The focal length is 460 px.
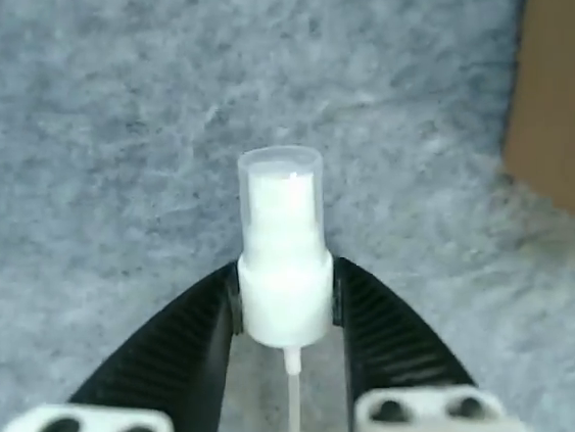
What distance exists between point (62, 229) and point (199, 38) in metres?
0.060

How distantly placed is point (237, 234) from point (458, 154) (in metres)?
0.057

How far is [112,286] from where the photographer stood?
0.124m

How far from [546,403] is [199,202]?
0.120 metres

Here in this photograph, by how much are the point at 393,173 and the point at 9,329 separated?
0.114m

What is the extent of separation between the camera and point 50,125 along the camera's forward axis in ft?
0.346

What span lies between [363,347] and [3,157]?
0.093 metres

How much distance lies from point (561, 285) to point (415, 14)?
0.265 ft

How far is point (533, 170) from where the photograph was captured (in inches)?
3.71

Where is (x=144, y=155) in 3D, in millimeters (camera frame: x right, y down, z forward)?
(-34, -14, 109)

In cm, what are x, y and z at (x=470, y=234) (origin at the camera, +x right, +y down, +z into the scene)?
(4.6, 0.5, 11.8)

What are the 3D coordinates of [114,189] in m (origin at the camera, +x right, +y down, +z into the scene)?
(-0.042, -0.007, 0.112)

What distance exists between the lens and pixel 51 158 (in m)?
0.109

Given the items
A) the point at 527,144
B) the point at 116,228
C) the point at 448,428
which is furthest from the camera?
the point at 116,228

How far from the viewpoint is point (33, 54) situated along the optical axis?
0.099 metres

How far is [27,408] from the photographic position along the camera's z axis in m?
0.142

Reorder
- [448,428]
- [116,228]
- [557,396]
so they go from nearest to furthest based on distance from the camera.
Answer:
1. [448,428]
2. [116,228]
3. [557,396]

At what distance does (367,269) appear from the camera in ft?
0.402

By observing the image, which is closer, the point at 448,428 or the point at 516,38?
the point at 448,428

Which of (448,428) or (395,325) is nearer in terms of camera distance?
(448,428)

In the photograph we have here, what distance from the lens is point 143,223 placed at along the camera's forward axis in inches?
4.58

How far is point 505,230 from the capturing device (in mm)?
118
